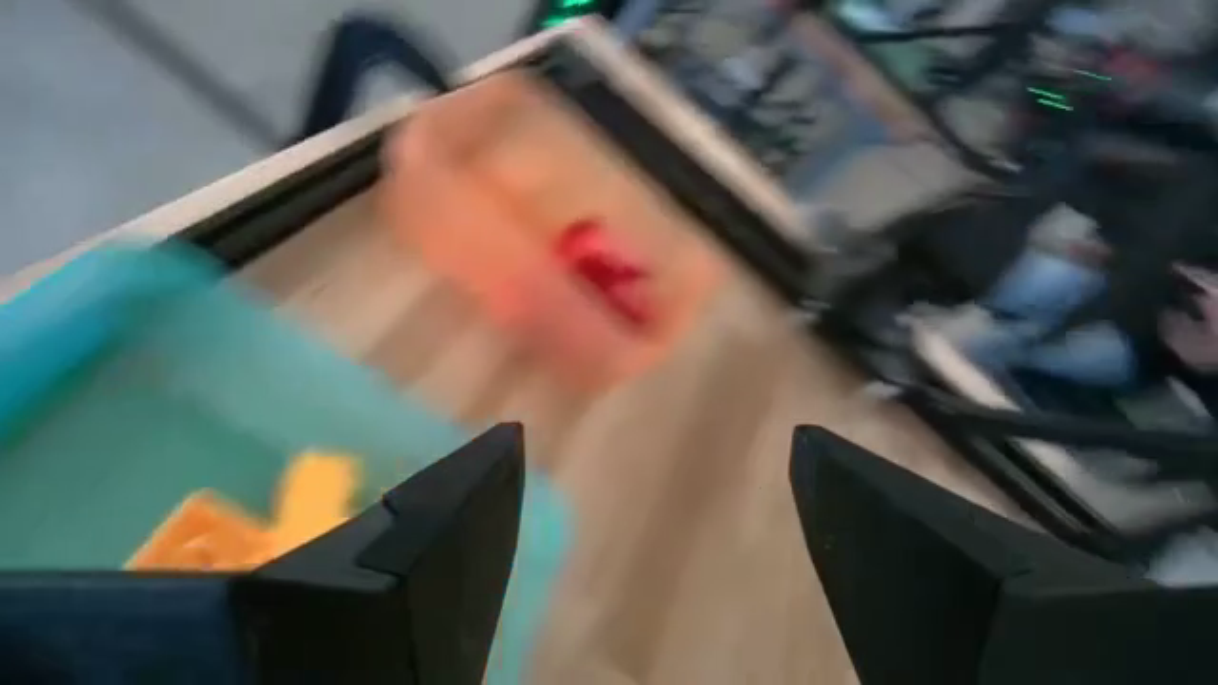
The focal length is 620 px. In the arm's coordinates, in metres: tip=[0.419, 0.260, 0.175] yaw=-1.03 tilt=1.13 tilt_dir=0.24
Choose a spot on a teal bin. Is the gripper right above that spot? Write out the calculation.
Teal bin: at (172, 389)
Where the gripper would land: (379, 673)
Error right in the image ~ -0.106 m
Error up in the image ~ 0.088 m
Image right, in the arm's axes = (cos(yaw), sin(yaw)) = (cos(-1.03), sin(-1.03)) = (0.515, -0.857)
Image up, in the arm's axes = (-sin(yaw), cos(yaw)) = (0.857, 0.515)
Move = error right * image right + error up * image up = -0.106 * (0.515, -0.857) + 0.088 * (0.857, 0.515) = (0.021, 0.136) m
Target = tip + move = (0.419, 0.260) + (0.021, 0.136) = (0.440, 0.396) m
Length of the move = sqrt(0.021**2 + 0.136**2) = 0.138 m
Lined up (within 0.02 m)? 0.138 >= 0.02, so no
